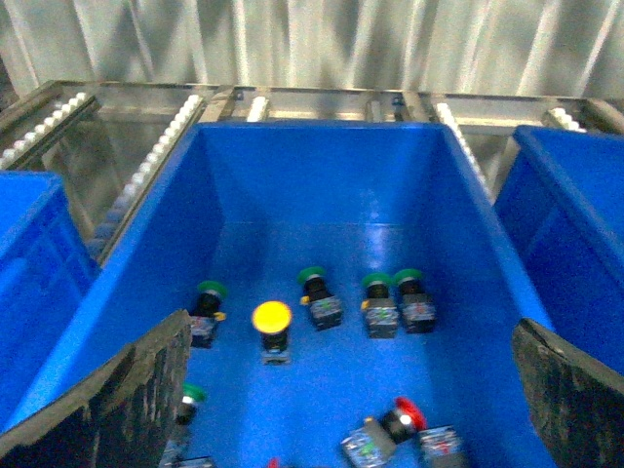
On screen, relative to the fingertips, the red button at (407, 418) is lower.
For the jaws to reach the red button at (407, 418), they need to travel 8.3 cm right, 26.7 cm down and 15.9 cm forward.
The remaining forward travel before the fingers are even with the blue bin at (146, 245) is 25.1 cm.
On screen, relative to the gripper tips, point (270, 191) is higher.
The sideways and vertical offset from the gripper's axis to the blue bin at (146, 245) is 17.0 cm left and 12.6 cm down.
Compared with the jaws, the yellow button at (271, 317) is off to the left.
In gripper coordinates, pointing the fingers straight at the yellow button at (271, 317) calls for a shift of 5.4 cm left and 22.9 cm down.
